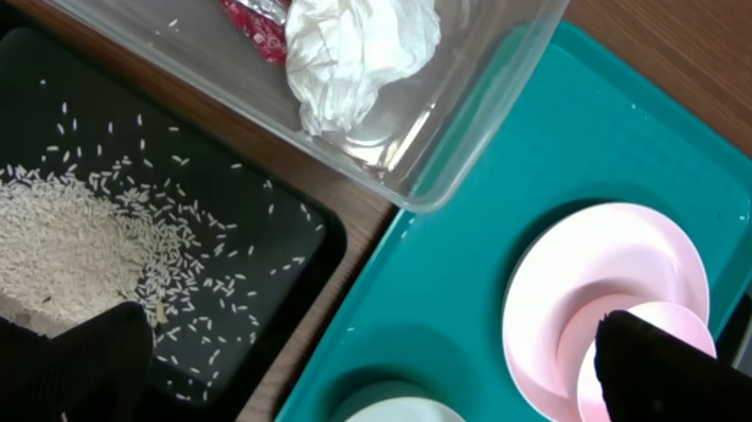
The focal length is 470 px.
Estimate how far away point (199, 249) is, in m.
0.329
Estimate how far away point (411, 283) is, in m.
0.362
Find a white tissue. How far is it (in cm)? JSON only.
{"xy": [363, 33], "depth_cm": 29.6}
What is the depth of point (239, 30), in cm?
32.1
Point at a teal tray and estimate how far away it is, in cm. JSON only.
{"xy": [597, 143], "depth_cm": 38.5}
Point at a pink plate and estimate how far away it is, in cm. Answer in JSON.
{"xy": [615, 249], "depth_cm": 38.5}
